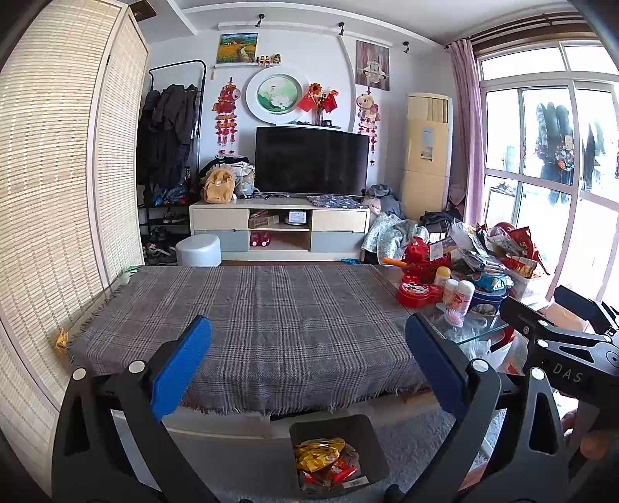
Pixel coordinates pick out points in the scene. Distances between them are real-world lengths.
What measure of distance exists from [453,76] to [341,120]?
1.41 m

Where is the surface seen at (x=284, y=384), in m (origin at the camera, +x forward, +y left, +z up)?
(0.421, 0.049, -0.271)

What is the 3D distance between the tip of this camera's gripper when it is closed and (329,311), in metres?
0.54

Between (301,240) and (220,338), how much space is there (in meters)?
1.67

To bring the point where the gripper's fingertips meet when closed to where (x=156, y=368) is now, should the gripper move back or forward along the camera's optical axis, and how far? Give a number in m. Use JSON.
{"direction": "back", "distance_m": 0.060}

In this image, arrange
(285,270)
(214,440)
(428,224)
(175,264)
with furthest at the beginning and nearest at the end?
(428,224) → (175,264) → (285,270) → (214,440)

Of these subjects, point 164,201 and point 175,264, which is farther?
point 164,201

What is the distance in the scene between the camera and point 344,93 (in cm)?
206.8

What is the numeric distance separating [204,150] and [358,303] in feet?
7.01

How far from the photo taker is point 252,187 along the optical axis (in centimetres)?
208.6

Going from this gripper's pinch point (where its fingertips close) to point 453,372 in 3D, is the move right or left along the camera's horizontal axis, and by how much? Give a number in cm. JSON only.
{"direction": "right", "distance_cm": 5.4}

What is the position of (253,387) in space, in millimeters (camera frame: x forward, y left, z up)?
(409, 113, -277)

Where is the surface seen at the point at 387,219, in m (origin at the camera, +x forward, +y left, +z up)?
(2.056, -0.702, 0.267)

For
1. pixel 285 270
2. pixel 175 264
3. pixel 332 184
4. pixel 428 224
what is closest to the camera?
pixel 285 270

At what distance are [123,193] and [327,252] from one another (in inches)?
62.13

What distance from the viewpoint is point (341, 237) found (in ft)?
6.52

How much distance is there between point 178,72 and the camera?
1.66m

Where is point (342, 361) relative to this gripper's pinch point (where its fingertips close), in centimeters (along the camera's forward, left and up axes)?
(33.1, -6.9, -20.1)

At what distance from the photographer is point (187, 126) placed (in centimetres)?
161.7

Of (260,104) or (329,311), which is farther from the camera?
(260,104)

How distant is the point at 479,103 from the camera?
1500 millimetres

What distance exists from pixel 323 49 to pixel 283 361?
274.0cm

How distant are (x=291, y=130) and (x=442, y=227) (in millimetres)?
1625

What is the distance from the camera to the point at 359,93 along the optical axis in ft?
6.82

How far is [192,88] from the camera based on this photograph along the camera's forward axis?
1682 mm

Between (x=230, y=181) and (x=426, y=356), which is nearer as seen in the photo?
(x=426, y=356)

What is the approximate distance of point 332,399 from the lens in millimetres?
463
